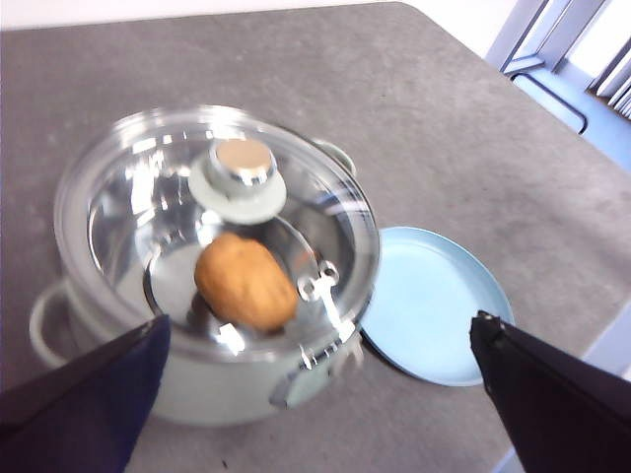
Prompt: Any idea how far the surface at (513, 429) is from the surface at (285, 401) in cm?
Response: About 24.6 cm

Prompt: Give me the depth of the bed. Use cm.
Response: I can't answer that: there isn't a bed in the photo.

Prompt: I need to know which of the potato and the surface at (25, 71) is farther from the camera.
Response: The surface at (25, 71)

